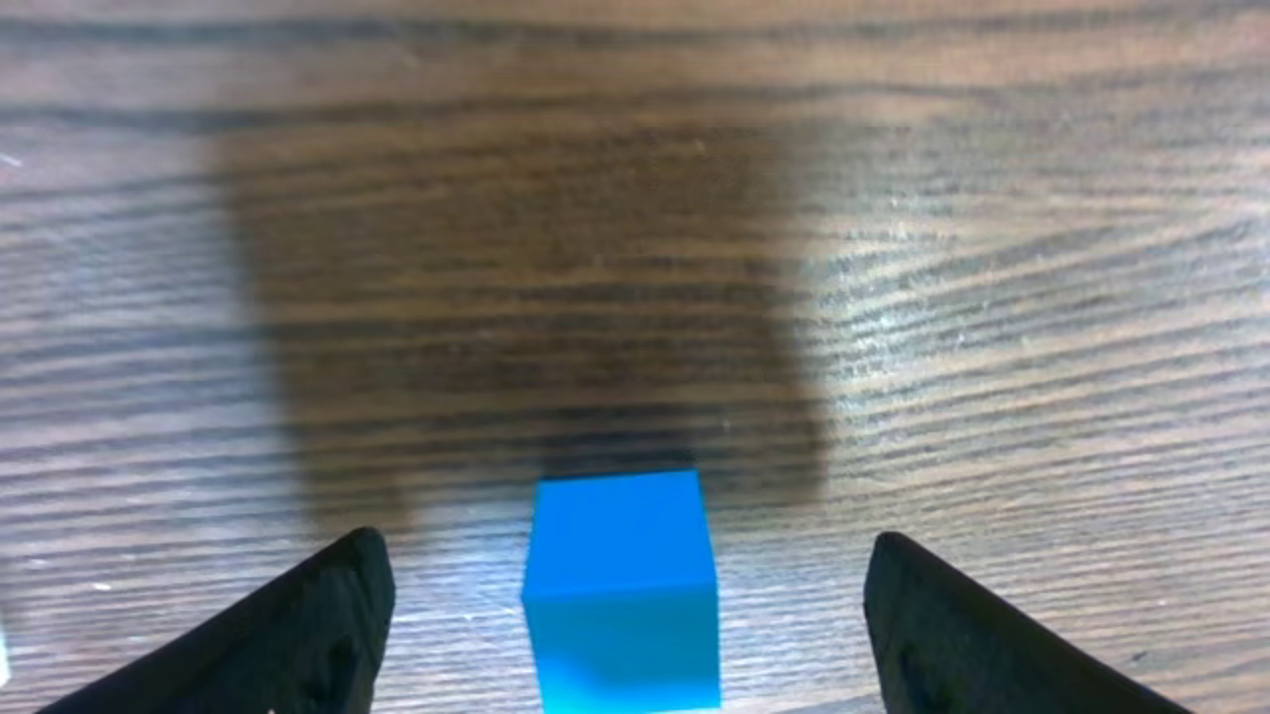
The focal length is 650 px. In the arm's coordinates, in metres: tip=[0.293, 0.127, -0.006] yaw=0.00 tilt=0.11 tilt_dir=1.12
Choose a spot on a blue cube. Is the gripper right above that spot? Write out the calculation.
Blue cube: at (620, 584)
Going straight down, the gripper lands at: (634, 563)
Error right in the image: about -0.003 m
Error up in the image: about 0.007 m (as if seen from straight overhead; perspective puts the point's pixel below the landing spot)
Image right, in the arm's axes = (cos(yaw), sin(yaw)) = (cos(0.00), sin(0.00)) = (1.000, 0.000)
Image up, in the arm's axes = (-sin(yaw), cos(yaw)) = (0.000, 1.000)
Move = error right * image right + error up * image up = -0.003 * (1.000, 0.000) + 0.007 * (0.000, 1.000) = (-0.003, 0.007) m
Goal = tip + move = (0.293, 0.127) + (-0.003, 0.007) = (0.290, 0.134) m
Length of the move = sqrt((-0.003)^2 + 0.007^2) = 0.008 m
Lined up (within 0.02 m)? 0.008 < 0.02, so yes
